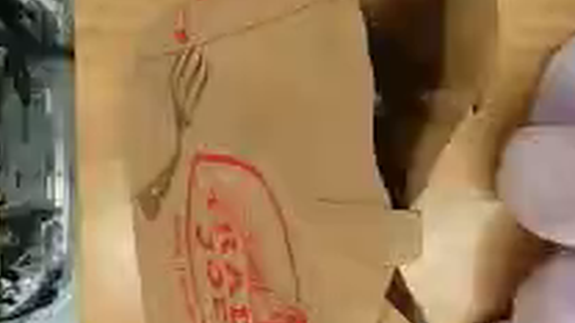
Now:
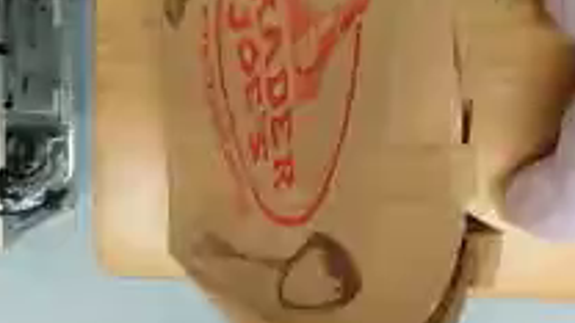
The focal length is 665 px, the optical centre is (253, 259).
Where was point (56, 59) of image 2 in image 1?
[48, 145]
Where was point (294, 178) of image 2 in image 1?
out of view
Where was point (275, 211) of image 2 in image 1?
out of view
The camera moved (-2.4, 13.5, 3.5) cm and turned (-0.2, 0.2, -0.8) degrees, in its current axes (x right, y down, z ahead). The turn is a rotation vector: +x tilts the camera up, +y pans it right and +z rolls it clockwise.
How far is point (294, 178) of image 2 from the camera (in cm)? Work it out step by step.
In image 1: out of view, so can't triangulate
Depth by eye ~ 36.3 cm
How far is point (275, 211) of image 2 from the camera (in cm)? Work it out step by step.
In image 1: out of view, so can't triangulate
Depth by eye ~ 38.8 cm
